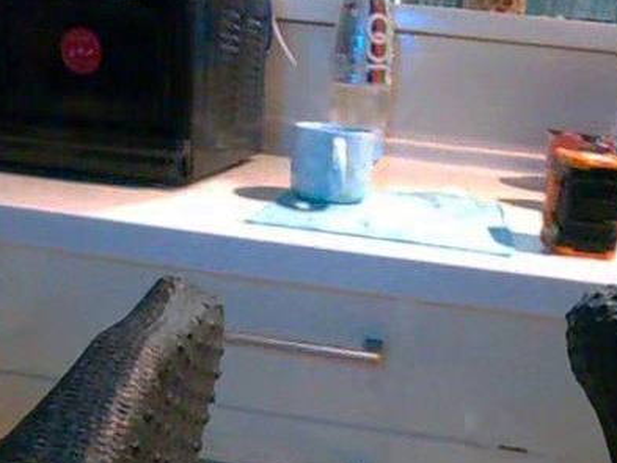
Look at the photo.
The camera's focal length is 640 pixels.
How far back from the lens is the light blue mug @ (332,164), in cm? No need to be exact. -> The light blue mug @ (332,164) sits about 60 cm away.
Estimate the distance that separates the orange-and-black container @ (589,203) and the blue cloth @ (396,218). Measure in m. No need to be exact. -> I'd say 0.17 m.
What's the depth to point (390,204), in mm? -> Around 628 mm.
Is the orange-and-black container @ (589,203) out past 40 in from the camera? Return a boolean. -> false
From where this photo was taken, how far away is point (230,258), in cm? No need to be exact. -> Its depth is about 49 cm.
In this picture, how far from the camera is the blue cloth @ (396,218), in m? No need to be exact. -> Close to 0.57 m.
